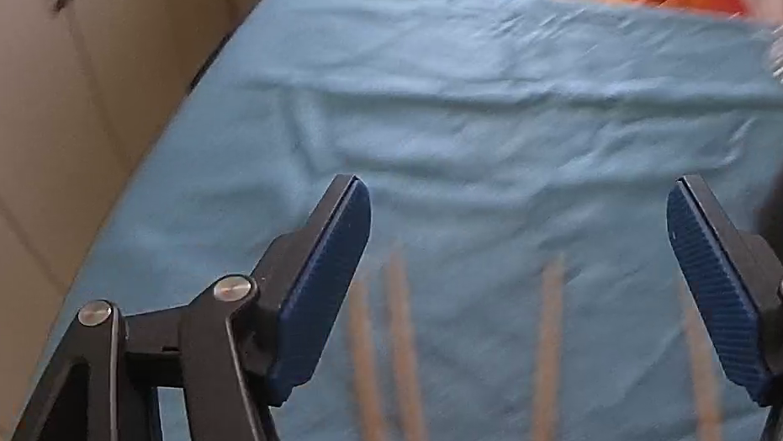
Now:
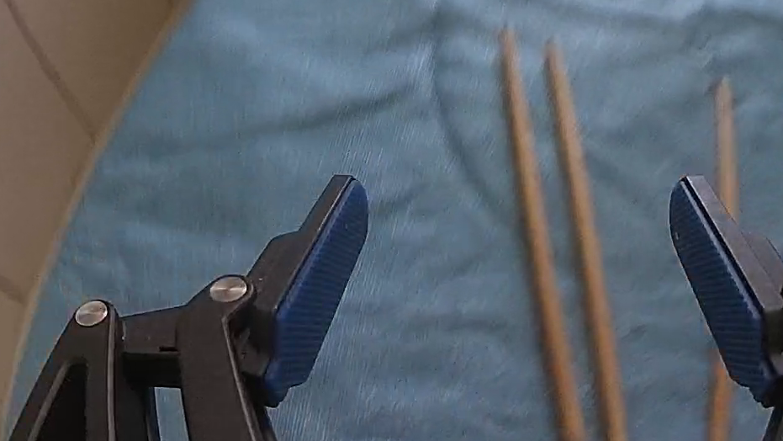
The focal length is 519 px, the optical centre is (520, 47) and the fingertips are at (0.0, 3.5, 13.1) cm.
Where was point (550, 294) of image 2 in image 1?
out of view
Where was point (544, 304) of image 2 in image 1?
out of view
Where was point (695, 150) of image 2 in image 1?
[520, 326]
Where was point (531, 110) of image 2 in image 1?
[371, 302]
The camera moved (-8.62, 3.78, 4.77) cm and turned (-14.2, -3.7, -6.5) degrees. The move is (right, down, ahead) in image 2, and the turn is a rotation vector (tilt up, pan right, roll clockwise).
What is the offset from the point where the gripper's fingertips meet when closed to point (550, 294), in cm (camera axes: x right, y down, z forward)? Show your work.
Same point in image 1: out of view, so can't triangulate
Depth by eye ~ 19.1 cm
Right of the camera ~ 1.2 cm
Down from the camera ~ 9.9 cm
From the fingertips = (right, down, depth) - fingertips = (1.2, 9.9, 19.1) - (0.0, 3.5, 13.1) = (1.2, 6.4, 6.0) cm
Between the fingers? no
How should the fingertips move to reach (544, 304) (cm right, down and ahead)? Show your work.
Same point in image 1: out of view, so can't triangulate
Depth by eye ~ 18.8 cm
Right of the camera ~ 1.0 cm
Down from the camera ~ 10.2 cm
From the fingertips = (right, down, depth) - fingertips = (1.0, 10.2, 18.8) - (0.0, 3.5, 13.1) = (1.0, 6.7, 5.7) cm
Between the fingers? no
